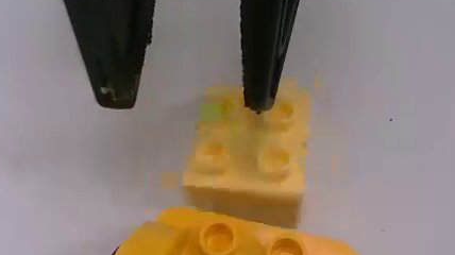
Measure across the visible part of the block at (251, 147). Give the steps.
Real size ≈ 3.1 cm
Edges: (196, 136), (304, 158)
Size in the image = sqrt((304 - 196)^2 + (158 - 136)^2) = 110 px
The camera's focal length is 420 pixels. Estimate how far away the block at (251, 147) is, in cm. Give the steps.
Distance = focal length * real size / size in the image = 420 * 3.1 / 110 = 11.8 cm
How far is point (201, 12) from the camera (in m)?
0.18
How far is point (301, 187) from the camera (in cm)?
10.7
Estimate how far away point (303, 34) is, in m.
0.17
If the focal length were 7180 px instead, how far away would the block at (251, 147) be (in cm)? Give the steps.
Distance = focal length * real size / size in the image = 7180 * 3.1 / 110 = 202.3 cm
